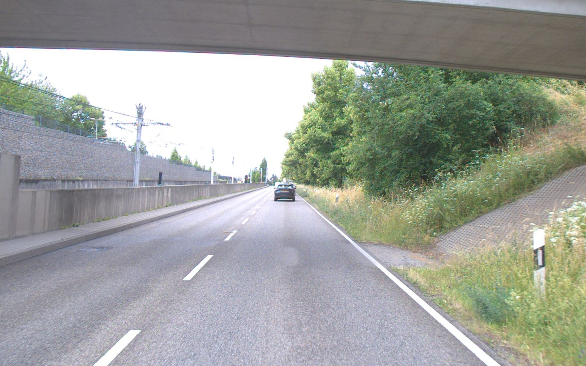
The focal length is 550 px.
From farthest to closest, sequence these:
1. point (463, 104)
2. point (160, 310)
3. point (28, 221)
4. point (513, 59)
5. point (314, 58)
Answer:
point (463, 104)
point (314, 58)
point (513, 59)
point (28, 221)
point (160, 310)

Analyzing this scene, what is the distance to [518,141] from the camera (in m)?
20.8

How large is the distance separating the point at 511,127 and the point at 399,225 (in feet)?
24.0

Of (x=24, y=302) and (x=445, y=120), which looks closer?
(x=24, y=302)

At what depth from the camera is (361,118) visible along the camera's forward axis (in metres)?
23.4

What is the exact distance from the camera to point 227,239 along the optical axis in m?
14.8

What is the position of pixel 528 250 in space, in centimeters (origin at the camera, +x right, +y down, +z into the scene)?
(355, 97, 819)

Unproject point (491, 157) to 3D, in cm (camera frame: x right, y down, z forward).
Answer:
(730, -90, 1999)

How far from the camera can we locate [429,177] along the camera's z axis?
21.2 meters

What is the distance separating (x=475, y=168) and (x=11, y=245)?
14106 millimetres

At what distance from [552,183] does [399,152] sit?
6.91m

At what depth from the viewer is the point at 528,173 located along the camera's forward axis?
15.8m

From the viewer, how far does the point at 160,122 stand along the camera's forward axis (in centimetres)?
3797

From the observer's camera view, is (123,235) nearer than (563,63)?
No

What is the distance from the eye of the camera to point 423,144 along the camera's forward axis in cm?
2076

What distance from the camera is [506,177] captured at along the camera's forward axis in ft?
53.7

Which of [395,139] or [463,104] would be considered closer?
[463,104]

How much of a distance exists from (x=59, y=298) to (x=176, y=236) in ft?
27.3

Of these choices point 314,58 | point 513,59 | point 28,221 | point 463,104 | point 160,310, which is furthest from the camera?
point 463,104

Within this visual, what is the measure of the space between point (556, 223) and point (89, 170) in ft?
136

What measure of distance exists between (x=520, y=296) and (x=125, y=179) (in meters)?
50.6

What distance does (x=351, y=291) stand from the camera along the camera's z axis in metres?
7.92

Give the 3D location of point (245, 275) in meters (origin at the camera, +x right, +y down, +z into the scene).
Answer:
(-0.80, 1.47, 9.13)
